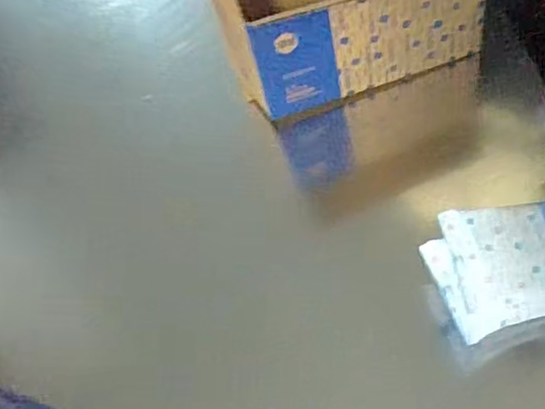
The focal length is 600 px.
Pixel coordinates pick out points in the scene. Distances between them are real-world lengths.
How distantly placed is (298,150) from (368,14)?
18.3 cm

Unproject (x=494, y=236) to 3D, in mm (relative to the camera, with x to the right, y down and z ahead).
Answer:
(172, 25, 446)

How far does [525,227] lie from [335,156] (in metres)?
0.302

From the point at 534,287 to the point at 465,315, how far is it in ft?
0.183

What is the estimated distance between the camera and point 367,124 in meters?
0.677

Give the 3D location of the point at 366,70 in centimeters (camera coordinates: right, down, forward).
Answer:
(9.6, -13.5, 60.1)

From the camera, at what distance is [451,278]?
0.445 metres

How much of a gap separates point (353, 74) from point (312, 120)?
87 millimetres

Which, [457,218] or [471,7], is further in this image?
[471,7]

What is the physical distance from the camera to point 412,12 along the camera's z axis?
1.849 feet

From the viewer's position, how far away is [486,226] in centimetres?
45.2

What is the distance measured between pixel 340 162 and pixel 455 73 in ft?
0.564

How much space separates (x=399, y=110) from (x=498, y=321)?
1.037ft

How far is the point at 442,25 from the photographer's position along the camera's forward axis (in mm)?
584

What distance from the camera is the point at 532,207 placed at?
459 millimetres

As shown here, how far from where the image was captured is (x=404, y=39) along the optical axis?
58.5 cm

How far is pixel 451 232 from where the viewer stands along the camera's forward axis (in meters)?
0.459

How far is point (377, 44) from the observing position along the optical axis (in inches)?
22.88

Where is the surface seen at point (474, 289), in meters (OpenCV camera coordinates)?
(0.149, 0.064, 0.429)
